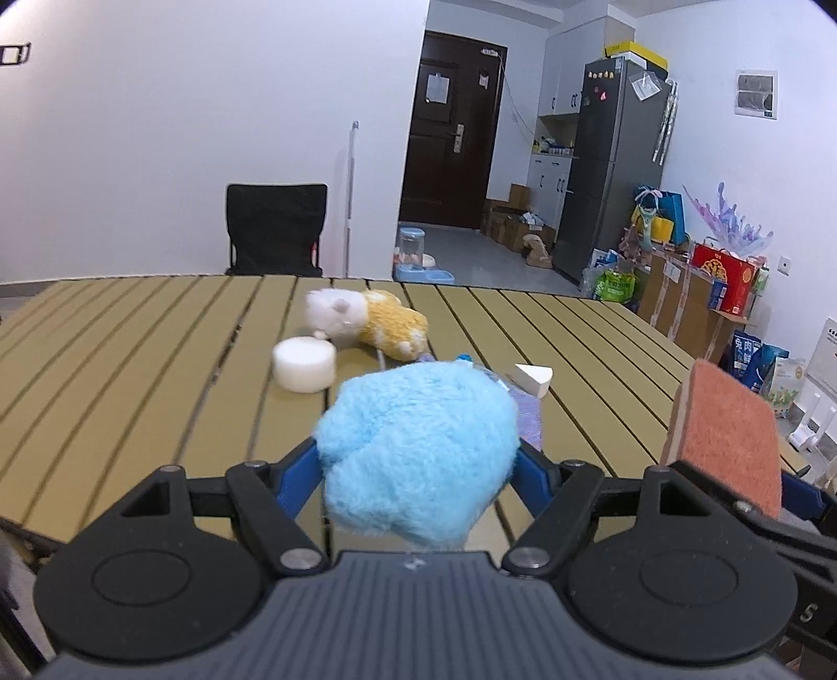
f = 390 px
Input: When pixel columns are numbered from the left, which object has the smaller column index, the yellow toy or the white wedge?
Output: the yellow toy
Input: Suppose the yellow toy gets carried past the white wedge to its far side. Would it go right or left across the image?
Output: right
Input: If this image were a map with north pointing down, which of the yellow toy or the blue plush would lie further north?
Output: the blue plush
